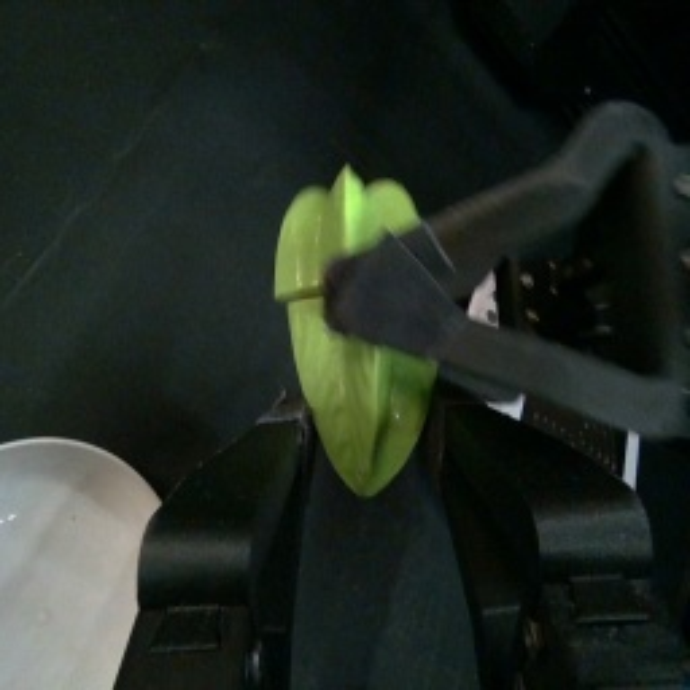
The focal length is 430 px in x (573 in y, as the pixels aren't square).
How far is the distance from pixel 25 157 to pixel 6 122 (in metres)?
0.017

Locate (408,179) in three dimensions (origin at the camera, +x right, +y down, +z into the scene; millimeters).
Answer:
(52, -106, 364)

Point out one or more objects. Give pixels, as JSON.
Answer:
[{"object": "fruit", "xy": [338, 394]}]

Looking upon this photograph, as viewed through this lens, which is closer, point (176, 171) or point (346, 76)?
point (176, 171)

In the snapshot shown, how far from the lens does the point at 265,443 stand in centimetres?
10.0

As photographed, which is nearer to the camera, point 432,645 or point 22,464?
point 22,464

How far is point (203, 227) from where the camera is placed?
10.47 inches

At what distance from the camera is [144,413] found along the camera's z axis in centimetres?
22.7

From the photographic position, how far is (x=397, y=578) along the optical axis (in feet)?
0.911

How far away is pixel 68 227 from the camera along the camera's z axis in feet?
0.751

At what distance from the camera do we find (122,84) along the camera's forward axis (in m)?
0.261

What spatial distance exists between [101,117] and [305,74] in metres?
0.154

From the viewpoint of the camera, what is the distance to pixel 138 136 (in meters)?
0.259

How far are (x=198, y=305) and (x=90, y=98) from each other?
112 millimetres

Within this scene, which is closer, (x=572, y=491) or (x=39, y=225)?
(x=572, y=491)

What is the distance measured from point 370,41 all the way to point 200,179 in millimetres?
201

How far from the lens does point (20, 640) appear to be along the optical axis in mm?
183

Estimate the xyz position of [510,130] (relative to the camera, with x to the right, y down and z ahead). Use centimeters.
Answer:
(17.9, -17.4, 46.0)
